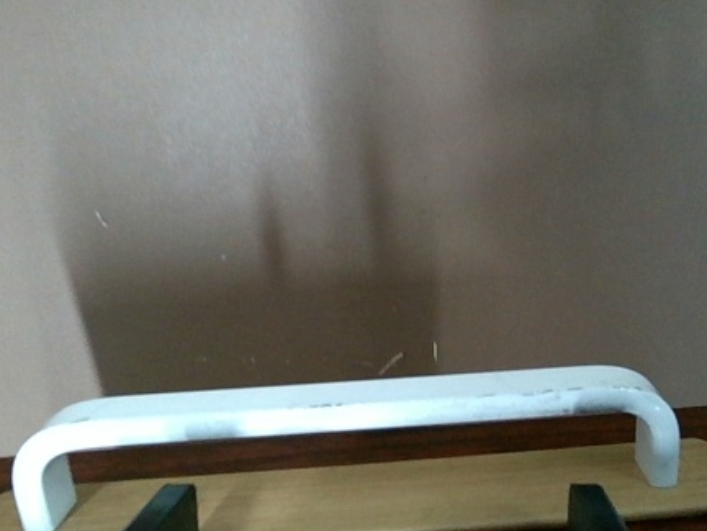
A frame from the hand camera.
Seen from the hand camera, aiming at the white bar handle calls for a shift up.
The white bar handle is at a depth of six inches.
